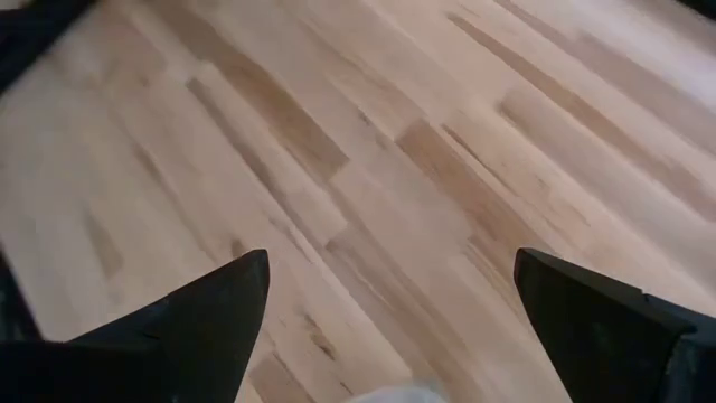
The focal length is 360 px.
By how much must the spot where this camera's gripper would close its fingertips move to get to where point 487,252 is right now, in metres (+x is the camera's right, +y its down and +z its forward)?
(0.100, 0.027, 0.218)

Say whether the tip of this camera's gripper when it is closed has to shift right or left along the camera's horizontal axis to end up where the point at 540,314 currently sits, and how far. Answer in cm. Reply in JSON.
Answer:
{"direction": "right", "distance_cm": 3.6}

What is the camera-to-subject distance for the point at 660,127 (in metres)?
0.314

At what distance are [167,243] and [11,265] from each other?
23.3 cm

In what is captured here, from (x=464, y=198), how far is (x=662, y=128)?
0.587 ft

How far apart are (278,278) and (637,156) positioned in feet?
1.150

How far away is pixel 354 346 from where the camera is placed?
0.338 metres

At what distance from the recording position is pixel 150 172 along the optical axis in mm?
434

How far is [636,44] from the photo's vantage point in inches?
13.09

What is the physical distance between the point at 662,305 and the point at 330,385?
31.8 cm

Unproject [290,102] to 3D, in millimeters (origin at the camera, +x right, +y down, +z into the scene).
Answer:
(-84, -112, 408)

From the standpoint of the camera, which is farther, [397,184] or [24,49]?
[24,49]

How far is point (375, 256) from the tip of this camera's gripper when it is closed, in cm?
24.4

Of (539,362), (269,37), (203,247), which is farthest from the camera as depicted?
(269,37)

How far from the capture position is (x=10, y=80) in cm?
52.1

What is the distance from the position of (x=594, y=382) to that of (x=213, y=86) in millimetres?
466

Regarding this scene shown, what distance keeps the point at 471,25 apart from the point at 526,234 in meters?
0.222

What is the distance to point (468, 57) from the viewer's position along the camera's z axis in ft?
1.211

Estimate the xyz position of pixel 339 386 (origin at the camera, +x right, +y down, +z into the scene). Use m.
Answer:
(-0.024, 0.170, 0.333)

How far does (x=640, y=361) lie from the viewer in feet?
0.214

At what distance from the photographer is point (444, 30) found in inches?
15.03

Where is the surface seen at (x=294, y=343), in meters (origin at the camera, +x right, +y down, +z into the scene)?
(-0.068, 0.137, 0.352)

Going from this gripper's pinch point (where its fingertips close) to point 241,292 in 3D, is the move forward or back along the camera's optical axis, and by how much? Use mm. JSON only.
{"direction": "back", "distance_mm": 23}

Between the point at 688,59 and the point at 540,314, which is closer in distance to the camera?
the point at 540,314

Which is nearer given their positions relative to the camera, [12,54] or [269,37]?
[269,37]

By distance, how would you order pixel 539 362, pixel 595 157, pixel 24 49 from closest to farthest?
pixel 539 362, pixel 595 157, pixel 24 49

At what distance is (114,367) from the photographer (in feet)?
0.160
